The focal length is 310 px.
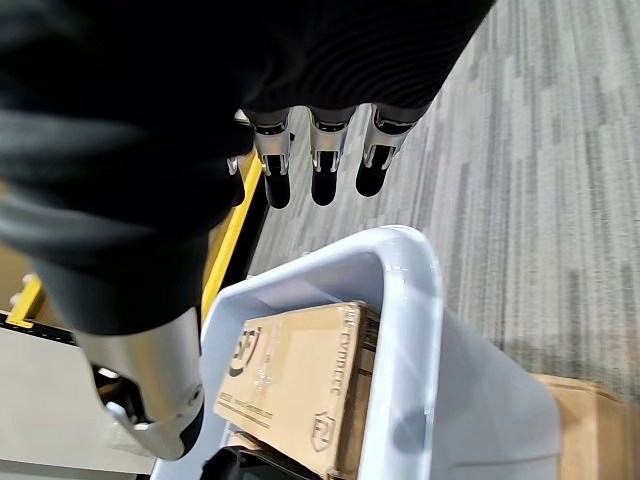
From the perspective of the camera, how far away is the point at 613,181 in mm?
554

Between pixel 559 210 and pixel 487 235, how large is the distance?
13.3 cm

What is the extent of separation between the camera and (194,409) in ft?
0.26

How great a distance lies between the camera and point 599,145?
1.953 feet

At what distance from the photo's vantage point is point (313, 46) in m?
0.07

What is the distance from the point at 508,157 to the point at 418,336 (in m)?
0.77

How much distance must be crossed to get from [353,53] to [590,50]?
0.95 metres

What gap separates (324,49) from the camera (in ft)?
0.22

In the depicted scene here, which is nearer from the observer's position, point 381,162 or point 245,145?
point 245,145

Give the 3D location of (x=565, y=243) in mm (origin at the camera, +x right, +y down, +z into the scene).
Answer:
(479, -22, 579)

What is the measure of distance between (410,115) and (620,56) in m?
0.87

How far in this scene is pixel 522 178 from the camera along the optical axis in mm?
688

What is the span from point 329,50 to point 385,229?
0.14 metres

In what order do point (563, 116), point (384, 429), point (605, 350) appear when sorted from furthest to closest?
point (563, 116), point (605, 350), point (384, 429)

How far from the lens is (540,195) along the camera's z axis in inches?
25.43

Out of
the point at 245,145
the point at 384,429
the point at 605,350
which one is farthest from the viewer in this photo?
the point at 605,350

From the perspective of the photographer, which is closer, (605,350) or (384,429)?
(384,429)

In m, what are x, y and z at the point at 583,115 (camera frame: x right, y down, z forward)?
(0.571, -0.286, 0.640)

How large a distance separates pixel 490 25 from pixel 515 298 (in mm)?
856

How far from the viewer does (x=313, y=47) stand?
0.07 m

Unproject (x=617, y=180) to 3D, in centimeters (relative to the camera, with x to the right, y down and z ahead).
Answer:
(55.3, -13.2, 55.1)

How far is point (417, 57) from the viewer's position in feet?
0.24

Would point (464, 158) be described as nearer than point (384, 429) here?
No
